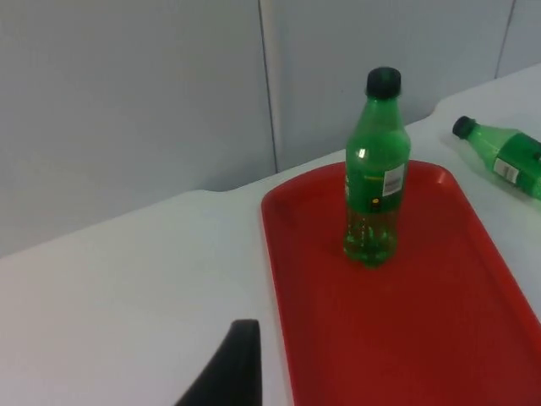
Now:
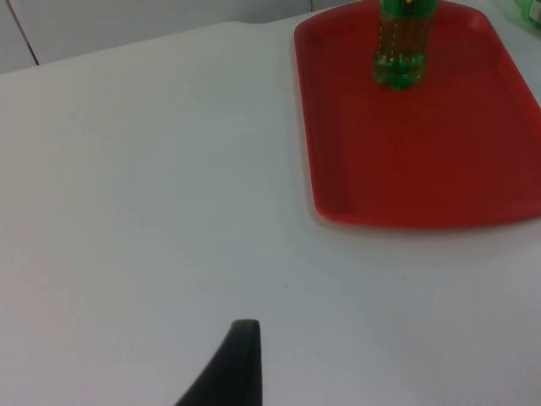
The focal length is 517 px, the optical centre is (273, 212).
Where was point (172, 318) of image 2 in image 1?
out of view
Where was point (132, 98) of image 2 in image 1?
[97, 295]
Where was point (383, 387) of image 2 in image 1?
out of view
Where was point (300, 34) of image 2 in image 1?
[267, 205]
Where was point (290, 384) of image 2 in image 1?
out of view
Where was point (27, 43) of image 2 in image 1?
out of view
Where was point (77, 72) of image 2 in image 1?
[38, 265]
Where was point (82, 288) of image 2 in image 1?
out of view
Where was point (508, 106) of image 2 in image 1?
[486, 283]
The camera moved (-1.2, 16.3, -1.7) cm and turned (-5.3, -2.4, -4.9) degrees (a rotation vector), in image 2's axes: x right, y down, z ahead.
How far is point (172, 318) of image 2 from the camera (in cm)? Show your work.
Match in image 1: out of view, so can't triangulate
Estimated depth ≈ 44.1 cm
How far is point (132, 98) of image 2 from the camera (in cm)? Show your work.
Match in image 1: (97, 295)
Lens distortion: small
Without the rotation = (97, 295) rotated by (5.3, 2.4, 4.9) degrees = (118, 232)
Parallax in y = 232 - 98 = 134 px
Pixels from centre = 232 - 212 = 20 px
Depth = (focal length · move down - pixels from centre · move ahead) / parallax = (517 · 16.3 - 20 · (-1.7)) / 134 = (8427.1 - (-34)) / 134 = 8461.1 / 134 = 63.1 cm
